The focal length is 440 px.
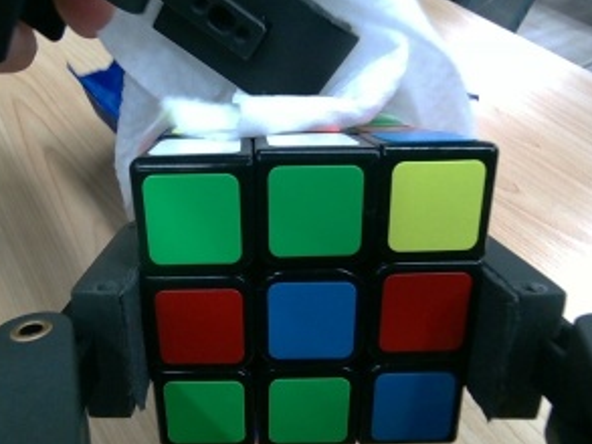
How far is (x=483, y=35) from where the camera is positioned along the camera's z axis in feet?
1.488

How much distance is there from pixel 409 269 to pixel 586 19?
3.562 metres

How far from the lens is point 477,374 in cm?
8.1

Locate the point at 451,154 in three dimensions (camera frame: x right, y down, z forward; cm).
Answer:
(2.4, -1.1, 7.2)

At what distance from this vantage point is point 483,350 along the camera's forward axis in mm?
79

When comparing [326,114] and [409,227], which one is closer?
[409,227]

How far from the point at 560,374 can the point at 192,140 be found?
0.230 ft

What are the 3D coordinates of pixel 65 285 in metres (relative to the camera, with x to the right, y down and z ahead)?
(-0.092, 0.026, 0.168)

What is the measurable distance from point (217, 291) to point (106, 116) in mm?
145

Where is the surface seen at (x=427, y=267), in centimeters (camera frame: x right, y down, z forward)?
(2.2, 0.8, 7.7)

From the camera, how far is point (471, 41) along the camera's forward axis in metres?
0.436

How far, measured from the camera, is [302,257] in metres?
0.074

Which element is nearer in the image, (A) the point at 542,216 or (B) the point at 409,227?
(B) the point at 409,227

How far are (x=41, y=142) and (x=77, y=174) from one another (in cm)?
3.3

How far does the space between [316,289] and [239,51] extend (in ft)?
0.167

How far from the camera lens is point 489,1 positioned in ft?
5.284

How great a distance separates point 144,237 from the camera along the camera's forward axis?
70 mm

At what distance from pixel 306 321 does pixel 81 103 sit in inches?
9.07

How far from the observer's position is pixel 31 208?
190 millimetres

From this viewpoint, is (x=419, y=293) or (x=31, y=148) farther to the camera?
(x=31, y=148)

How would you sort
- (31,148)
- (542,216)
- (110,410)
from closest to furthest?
1. (110,410)
2. (31,148)
3. (542,216)

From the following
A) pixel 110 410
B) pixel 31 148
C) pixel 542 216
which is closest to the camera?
pixel 110 410

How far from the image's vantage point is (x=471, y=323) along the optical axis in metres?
0.081
